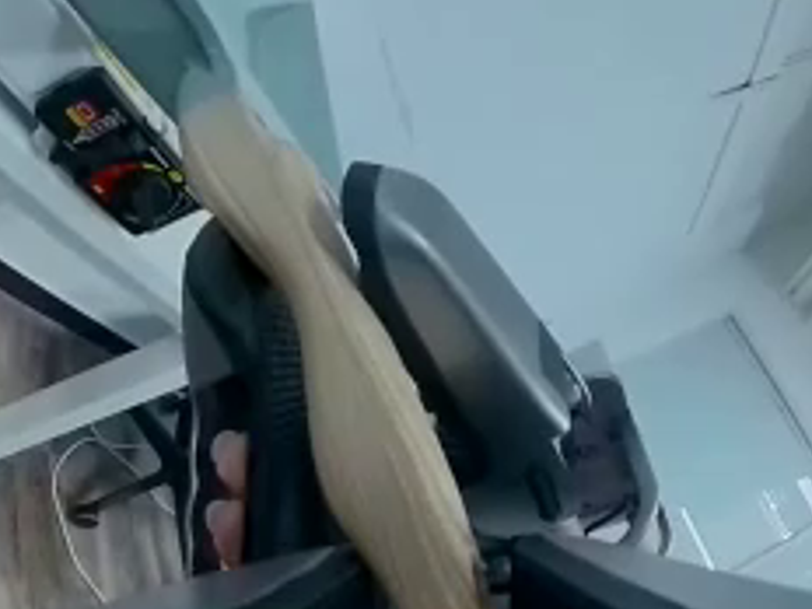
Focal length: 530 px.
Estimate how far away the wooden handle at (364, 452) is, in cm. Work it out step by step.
Actual span ≈ 2.4 cm
Opposite edges: (318, 471), (432, 426)
Span in pixels = √((432 - 318)² + (471 - 426)²) = 123 px
Distance = focal length × actual span / span in pixels = 530 × 2.4 / 123 = 10.3 cm
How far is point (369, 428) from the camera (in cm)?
10.0
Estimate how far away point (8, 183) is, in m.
0.272
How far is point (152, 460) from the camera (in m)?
1.426
